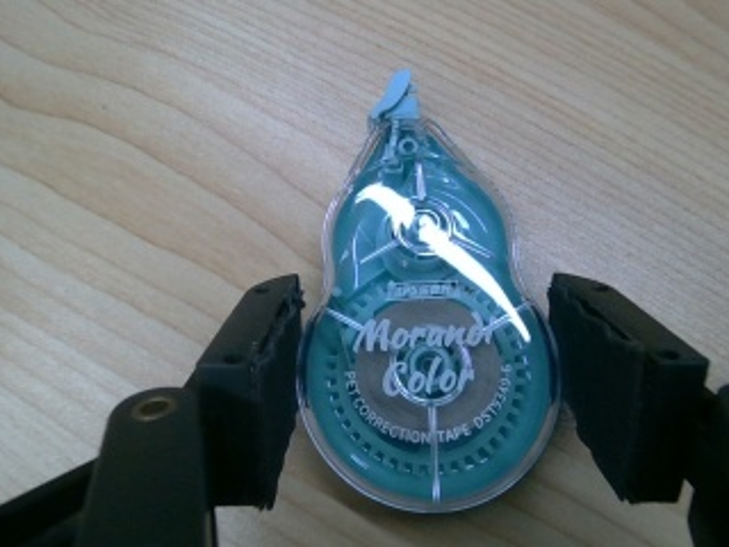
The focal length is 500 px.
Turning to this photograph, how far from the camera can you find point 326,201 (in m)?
0.12

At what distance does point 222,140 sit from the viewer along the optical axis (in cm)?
12.7

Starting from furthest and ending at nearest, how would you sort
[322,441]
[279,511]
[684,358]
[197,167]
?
[197,167]
[279,511]
[322,441]
[684,358]

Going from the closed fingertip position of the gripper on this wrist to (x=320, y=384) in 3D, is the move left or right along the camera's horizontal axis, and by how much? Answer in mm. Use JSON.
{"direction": "left", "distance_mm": 20}

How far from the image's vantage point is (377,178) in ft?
0.30

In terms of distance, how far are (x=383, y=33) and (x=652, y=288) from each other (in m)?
0.10

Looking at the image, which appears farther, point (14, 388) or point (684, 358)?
point (14, 388)

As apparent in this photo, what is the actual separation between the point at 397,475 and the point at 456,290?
3.2 centimetres

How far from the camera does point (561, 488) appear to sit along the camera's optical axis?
10.2 cm

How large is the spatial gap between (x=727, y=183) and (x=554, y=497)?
8.7 centimetres

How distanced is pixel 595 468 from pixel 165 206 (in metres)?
0.12

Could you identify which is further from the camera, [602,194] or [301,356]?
[602,194]

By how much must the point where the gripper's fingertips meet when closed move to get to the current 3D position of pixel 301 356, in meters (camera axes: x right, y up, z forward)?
(-0.024, -0.008, -0.024)

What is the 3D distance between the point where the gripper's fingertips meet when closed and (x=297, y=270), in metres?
0.03

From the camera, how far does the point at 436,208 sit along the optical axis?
8.9 cm

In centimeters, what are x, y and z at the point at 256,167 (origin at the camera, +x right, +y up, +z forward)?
(-2.7, 2.6, 12.5)

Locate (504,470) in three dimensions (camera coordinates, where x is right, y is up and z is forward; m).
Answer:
(0.023, -0.032, 0.080)

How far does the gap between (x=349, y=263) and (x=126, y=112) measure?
0.08 metres

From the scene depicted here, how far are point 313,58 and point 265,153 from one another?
30 mm

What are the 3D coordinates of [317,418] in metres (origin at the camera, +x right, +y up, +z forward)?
(-0.008, -0.025, 0.085)

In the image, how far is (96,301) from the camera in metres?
0.12

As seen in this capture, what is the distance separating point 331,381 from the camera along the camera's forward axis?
85mm

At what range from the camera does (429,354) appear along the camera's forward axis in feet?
0.27

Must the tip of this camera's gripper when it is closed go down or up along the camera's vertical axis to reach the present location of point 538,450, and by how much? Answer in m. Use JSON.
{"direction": "down", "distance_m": 0.023}

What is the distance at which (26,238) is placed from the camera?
121 millimetres

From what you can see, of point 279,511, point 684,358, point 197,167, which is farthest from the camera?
point 197,167

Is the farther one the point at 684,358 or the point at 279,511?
the point at 279,511
